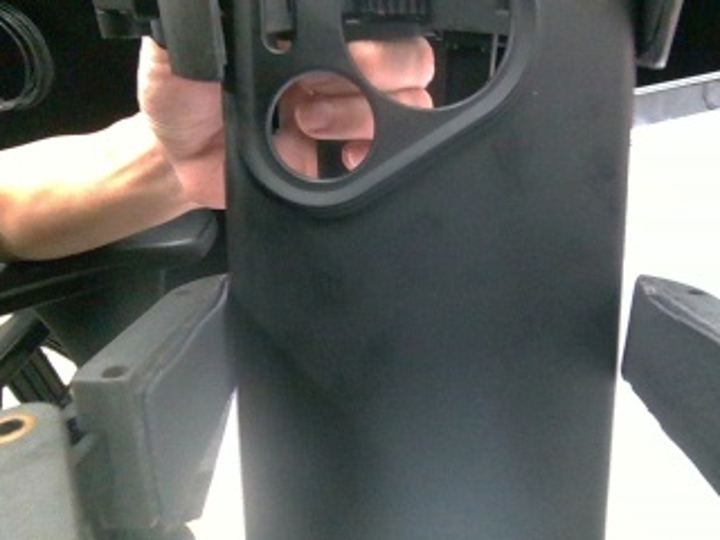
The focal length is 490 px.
From where this photo was taken, how far away is the case near column 430, row 280?
81mm.
Tell me the distance from the viewpoint to the point at column 547, row 235.
Approximately 80mm.
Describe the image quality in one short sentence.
The image is somewhat soft and grainy, with overexposed white areas.
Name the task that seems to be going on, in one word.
Grasping
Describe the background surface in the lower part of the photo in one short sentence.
It is a plain, bright white surface.
